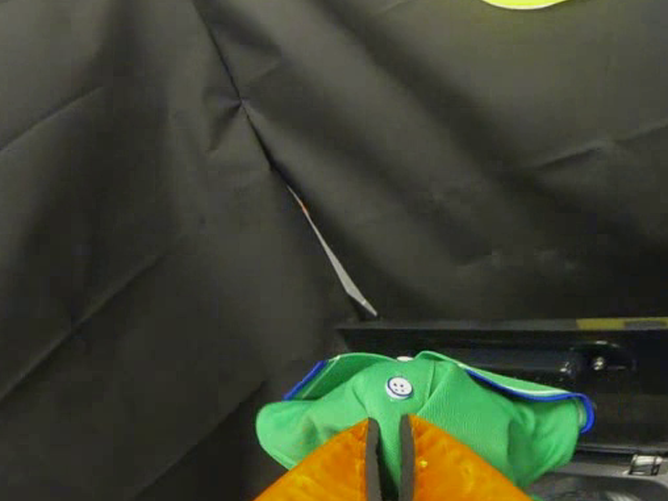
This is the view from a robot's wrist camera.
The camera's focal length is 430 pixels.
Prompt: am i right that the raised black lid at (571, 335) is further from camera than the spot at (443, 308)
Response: No.

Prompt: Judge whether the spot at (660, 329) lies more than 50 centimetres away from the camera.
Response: No.

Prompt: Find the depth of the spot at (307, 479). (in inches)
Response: The spot at (307, 479) sits about 4.2 inches away.

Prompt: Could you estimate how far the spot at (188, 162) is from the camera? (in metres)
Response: I'd say 0.771 metres.

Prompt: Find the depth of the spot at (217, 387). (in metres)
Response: Maybe 0.780 metres.

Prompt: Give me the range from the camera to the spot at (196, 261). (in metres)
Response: Looks like 0.782 metres.

